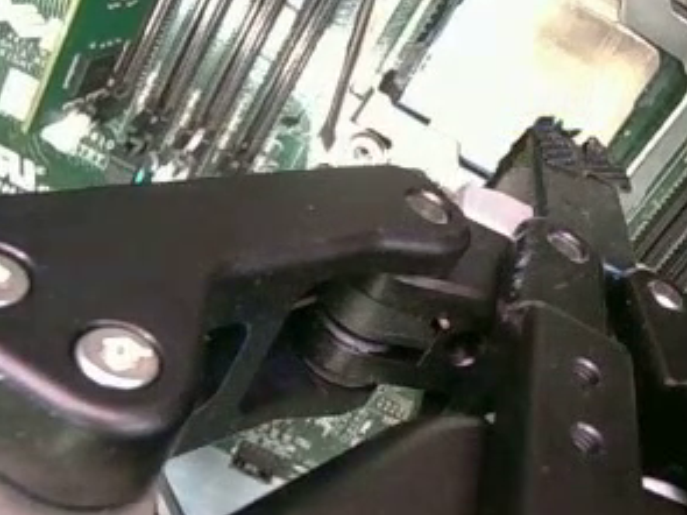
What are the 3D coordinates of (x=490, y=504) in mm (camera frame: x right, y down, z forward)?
(12, 20, 74)

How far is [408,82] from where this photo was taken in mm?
201

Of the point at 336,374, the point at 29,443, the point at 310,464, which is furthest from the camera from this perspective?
the point at 310,464

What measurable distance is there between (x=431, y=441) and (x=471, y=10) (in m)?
0.127

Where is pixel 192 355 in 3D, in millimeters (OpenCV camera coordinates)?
(-12, 8, 76)

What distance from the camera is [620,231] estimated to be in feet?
0.456

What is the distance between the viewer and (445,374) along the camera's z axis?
0.114 meters

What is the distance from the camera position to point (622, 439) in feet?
0.272

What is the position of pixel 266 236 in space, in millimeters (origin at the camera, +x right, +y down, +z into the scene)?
(-7, -2, 94)

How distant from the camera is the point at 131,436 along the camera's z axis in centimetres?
6.9

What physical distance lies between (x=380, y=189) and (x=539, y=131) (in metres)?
0.058

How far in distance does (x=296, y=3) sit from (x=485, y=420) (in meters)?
0.134

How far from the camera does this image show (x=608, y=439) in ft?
0.268

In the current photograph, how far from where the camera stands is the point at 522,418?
0.080 m

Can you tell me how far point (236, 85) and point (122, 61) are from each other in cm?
2.4

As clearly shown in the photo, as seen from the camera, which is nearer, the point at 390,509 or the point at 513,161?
the point at 390,509

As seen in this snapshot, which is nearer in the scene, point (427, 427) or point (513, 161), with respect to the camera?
point (427, 427)

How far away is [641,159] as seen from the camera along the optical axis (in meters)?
0.205

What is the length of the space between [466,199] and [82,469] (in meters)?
0.076

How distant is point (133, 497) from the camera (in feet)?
0.243

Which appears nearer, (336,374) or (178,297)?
(178,297)

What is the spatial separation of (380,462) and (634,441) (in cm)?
2.4

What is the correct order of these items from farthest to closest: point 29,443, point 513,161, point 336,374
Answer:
point 513,161 → point 336,374 → point 29,443
